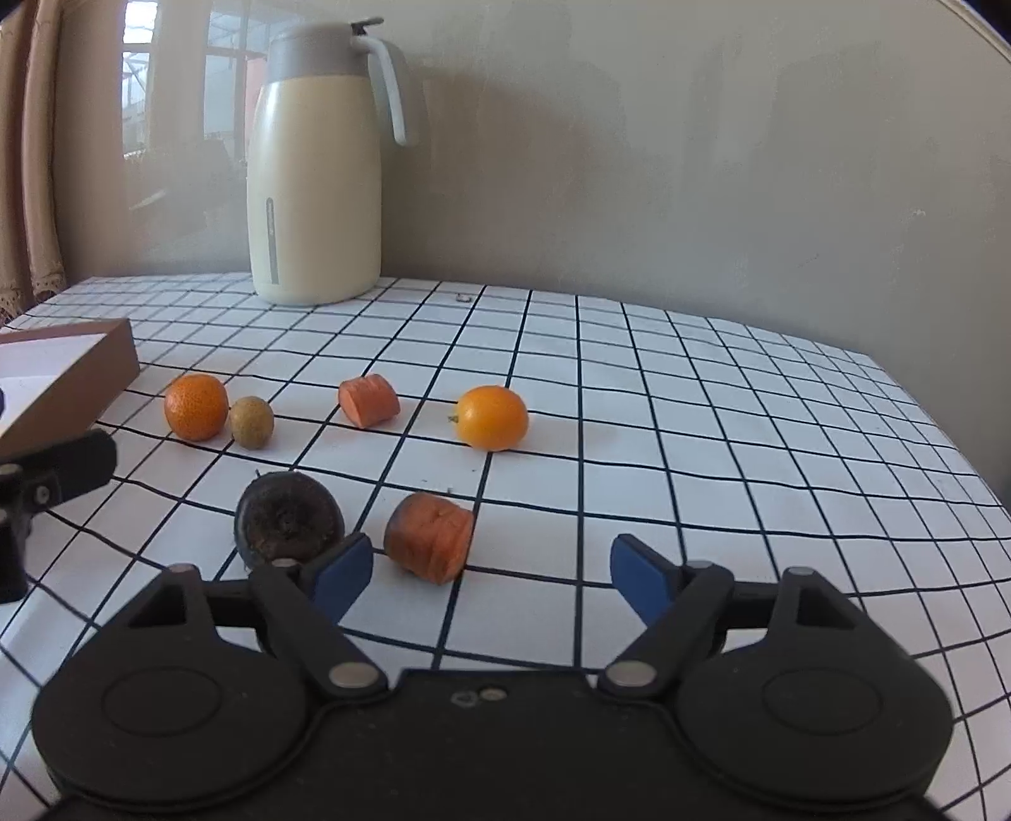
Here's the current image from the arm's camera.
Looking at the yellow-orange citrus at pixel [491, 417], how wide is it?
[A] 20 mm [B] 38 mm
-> [B] 38 mm
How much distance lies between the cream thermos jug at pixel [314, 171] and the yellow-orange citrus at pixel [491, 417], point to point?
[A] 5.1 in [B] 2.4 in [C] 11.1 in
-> [C] 11.1 in
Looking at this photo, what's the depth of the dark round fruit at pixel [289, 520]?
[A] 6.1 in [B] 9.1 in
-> [A] 6.1 in
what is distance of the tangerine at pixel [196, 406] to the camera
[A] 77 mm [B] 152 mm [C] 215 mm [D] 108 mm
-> [C] 215 mm
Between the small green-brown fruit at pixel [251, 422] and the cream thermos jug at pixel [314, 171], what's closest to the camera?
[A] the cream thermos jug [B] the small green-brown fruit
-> [B] the small green-brown fruit
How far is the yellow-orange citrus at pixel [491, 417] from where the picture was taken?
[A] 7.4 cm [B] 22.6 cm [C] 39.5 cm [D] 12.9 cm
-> [B] 22.6 cm
